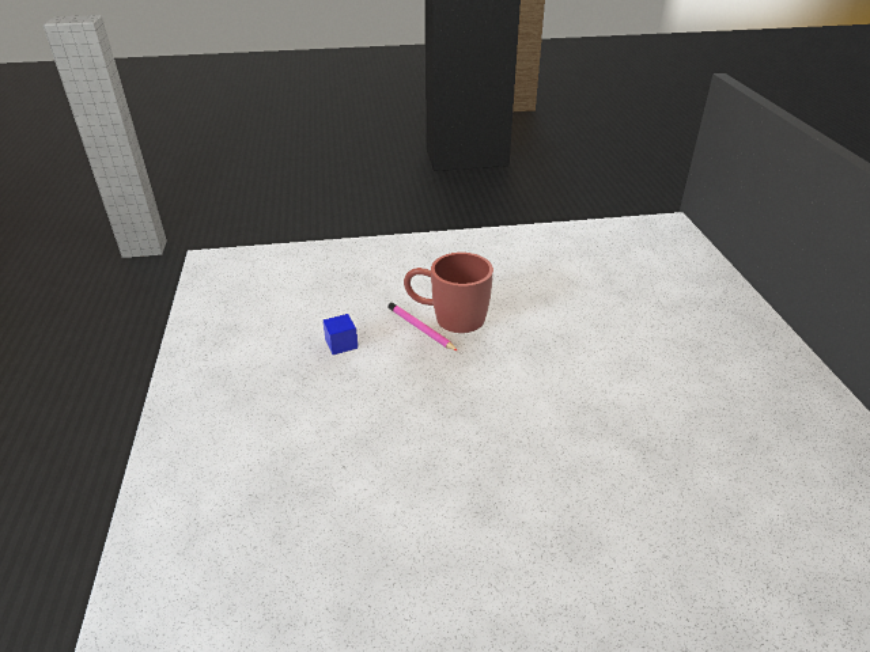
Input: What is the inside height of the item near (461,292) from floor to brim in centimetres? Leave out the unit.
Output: 7.6
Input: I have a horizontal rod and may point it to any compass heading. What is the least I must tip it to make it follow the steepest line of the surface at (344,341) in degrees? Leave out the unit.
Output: 90
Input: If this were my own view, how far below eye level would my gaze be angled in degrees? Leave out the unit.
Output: 38
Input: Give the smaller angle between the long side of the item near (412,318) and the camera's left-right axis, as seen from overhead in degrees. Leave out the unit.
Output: 48
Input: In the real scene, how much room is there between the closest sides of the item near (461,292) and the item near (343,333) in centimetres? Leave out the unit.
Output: 9.1
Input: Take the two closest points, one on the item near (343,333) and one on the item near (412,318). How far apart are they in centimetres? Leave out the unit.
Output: 7.3
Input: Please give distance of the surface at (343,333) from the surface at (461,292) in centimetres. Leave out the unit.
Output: 16.3
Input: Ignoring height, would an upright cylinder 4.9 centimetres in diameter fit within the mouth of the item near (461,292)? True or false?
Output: True.
